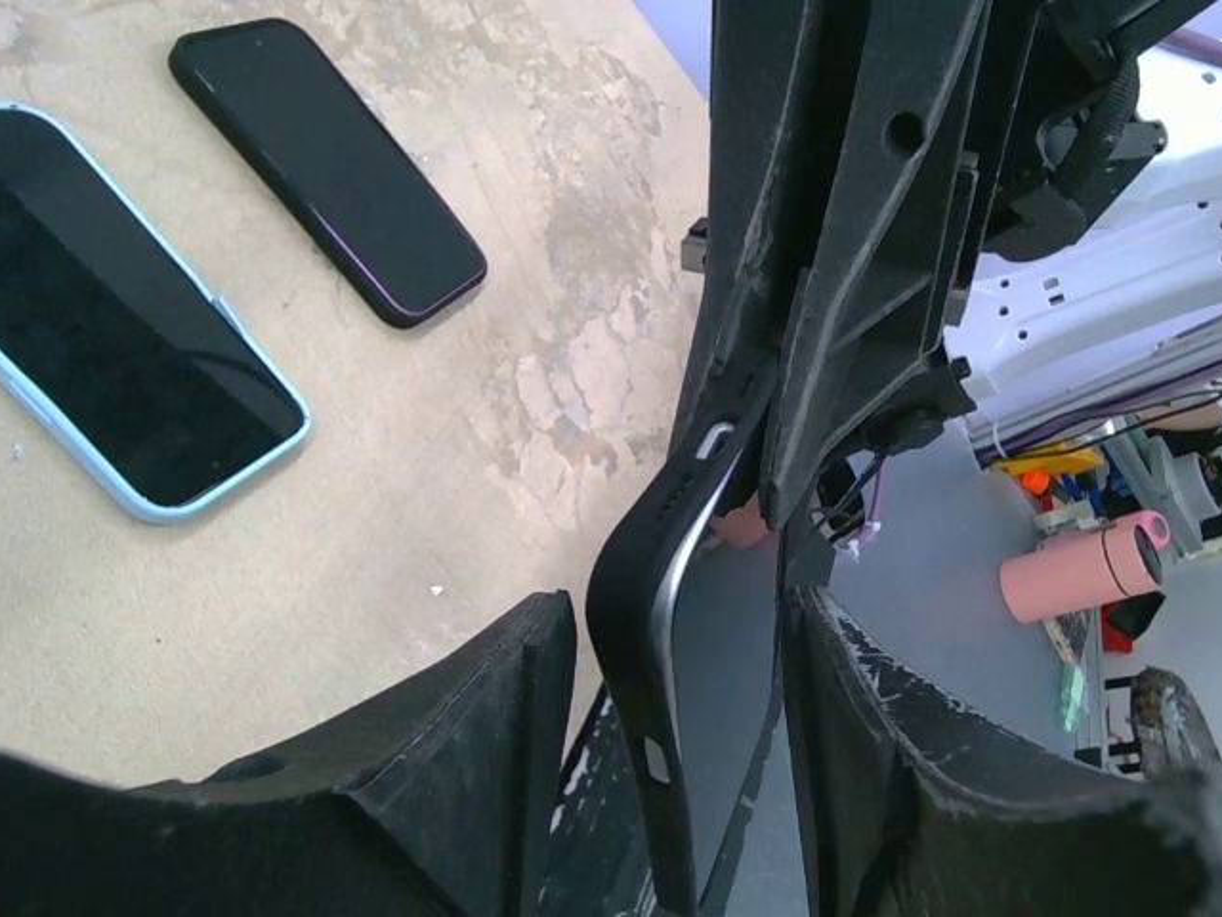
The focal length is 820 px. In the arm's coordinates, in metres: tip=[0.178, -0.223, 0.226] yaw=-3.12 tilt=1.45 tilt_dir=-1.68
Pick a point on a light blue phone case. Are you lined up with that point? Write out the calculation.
Light blue phone case: pixel (84, 316)
Where the gripper would land, going straight down: (681, 605)
Error right in the image ~ -0.097 m
Error up in the image ~ 0.136 m
Image right, in the arm's axes = (cos(yaw), sin(yaw)) = (cos(-3.12), sin(-3.12)) = (-1.000, -0.022)
Image up, in the arm's axes = (-sin(yaw), cos(yaw)) = (0.022, -1.000)
Move = error right * image right + error up * image up = -0.097 * (-1.000, -0.022) + 0.136 * (0.022, -1.000) = (0.100, -0.134) m
New position = tip + move = (0.178, -0.223) + (0.100, -0.134) = (0.278, -0.357) m
Distance to move = sqrt(0.100**2 + (-0.134)**2) = 0.167 m
Lined up (within 0.02 m)? 0.167 >= 0.02, so no
